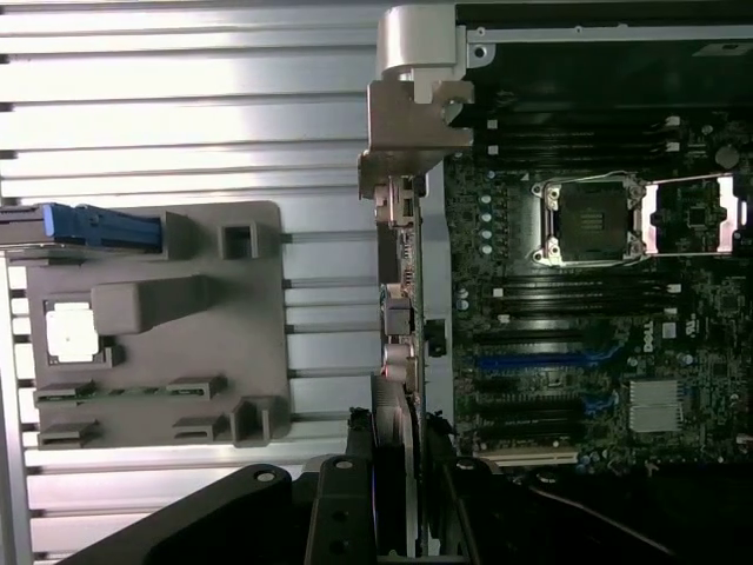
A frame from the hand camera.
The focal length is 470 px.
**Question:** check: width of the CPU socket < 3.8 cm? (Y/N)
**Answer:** N.

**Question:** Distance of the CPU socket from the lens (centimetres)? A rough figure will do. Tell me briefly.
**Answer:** About 38 cm from the camera.

